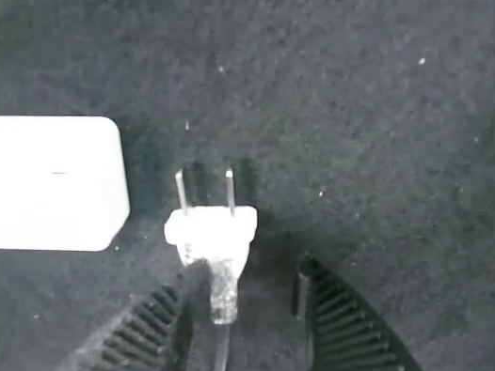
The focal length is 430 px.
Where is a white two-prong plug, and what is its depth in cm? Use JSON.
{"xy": [216, 235], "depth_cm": 11.3}
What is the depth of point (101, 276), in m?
0.131
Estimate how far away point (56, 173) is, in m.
0.097
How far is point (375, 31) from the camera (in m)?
0.097
